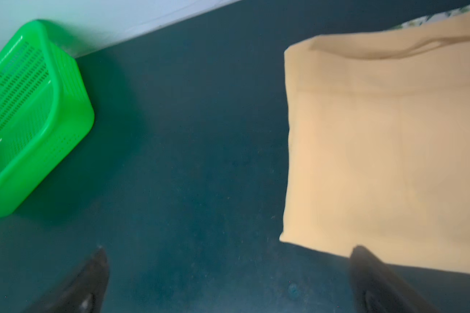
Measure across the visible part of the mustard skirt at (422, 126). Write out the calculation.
True span ~ 22.2 cm
Edge pixels: (422, 24), (422, 267)
Span in pixels = 267 - 24 = 243 px
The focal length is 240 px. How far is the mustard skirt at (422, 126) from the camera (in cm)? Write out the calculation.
Depth = focal length * true span / span in pixels = 240 * 22.2 / 243 = 21.9 cm
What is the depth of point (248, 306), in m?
0.283
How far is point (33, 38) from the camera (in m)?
0.487
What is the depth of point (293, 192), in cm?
27.0
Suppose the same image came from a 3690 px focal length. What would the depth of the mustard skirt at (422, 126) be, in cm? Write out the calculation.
Depth = focal length * true span / span in pixels = 3690 * 22.2 / 243 = 337.1 cm
